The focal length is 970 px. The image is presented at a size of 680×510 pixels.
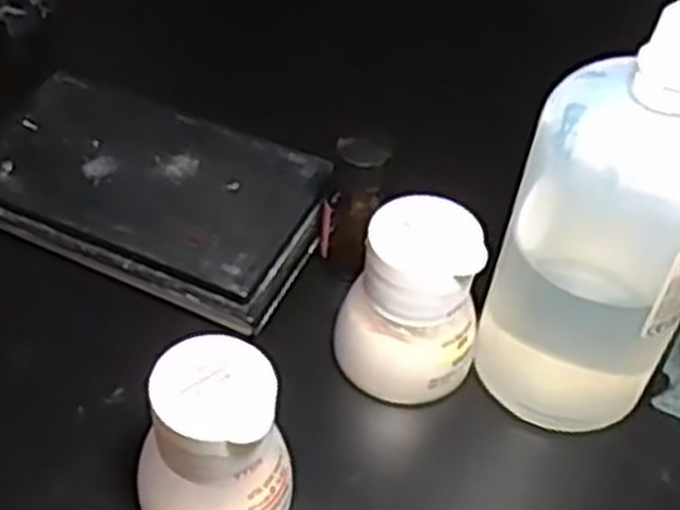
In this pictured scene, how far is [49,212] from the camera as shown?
0.38 m

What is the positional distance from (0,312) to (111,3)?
0.30 metres

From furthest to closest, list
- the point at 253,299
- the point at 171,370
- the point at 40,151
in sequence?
the point at 40,151
the point at 253,299
the point at 171,370

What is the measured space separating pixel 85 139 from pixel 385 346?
0.537 feet

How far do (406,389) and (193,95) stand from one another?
15.02 inches

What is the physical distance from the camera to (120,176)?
0.40m

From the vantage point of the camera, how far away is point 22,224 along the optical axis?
15.30 inches

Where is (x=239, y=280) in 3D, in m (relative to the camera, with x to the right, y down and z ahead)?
(-0.039, 0.010, 0.364)

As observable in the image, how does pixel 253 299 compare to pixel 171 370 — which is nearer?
pixel 171 370

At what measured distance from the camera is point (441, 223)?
33.3cm

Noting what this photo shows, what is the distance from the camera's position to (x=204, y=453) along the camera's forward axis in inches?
10.74

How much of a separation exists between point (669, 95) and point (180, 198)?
19.2 cm

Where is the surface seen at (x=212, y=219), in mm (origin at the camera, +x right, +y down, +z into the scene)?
(-52, -14, 387)

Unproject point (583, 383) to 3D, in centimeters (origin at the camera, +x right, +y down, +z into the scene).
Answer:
(8.5, 4.6, 36.3)

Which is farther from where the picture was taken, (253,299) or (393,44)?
(393,44)

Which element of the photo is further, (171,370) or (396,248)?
(396,248)

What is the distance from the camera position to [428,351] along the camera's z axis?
13.48 inches

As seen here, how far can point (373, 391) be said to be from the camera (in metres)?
0.35

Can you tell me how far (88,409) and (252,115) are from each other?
0.39m

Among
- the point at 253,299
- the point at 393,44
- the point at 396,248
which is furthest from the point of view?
the point at 393,44

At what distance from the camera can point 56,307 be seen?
1.203ft

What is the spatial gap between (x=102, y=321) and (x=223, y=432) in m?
0.11

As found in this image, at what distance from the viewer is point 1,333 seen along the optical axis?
0.36 m
